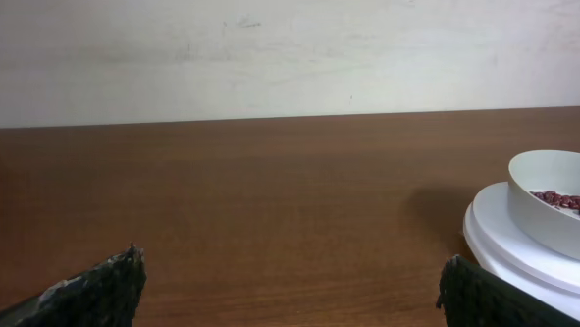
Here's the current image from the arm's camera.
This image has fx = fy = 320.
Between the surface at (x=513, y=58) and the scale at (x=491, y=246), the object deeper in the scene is the surface at (x=513, y=58).
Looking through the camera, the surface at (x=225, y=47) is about 55.9 cm away.
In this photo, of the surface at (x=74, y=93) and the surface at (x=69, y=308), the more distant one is the surface at (x=74, y=93).
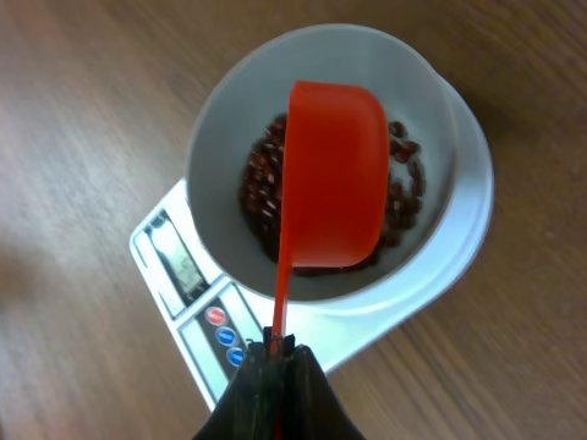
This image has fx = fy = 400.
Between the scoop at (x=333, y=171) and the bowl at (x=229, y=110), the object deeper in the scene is the bowl.
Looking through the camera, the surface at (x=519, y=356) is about 20.0 cm away.
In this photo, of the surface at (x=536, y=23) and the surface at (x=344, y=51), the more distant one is the surface at (x=536, y=23).
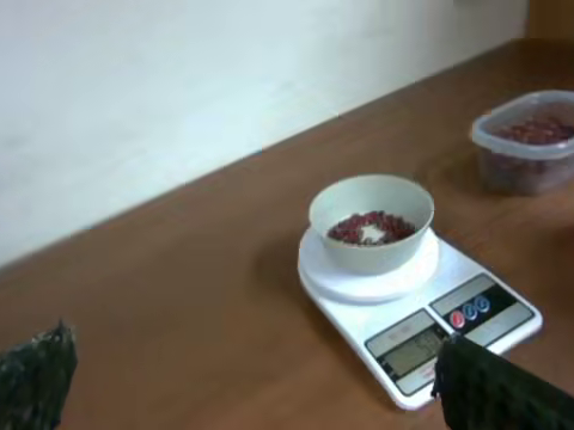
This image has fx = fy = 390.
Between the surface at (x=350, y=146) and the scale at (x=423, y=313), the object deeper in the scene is the surface at (x=350, y=146).
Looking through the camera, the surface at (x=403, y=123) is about 72.4 cm away.
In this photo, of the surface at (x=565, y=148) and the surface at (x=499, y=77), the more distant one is the surface at (x=499, y=77).
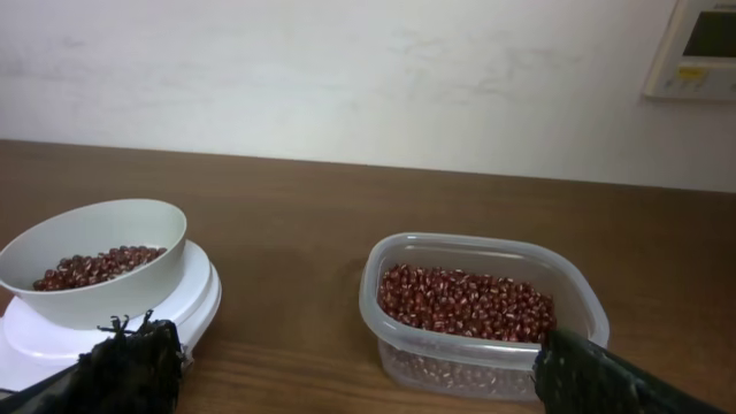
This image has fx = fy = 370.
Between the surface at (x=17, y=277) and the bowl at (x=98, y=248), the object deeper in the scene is the bowl at (x=98, y=248).
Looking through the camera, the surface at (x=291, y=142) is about 62.4 cm away.
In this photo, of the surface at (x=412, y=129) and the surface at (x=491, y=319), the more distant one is the surface at (x=412, y=129).
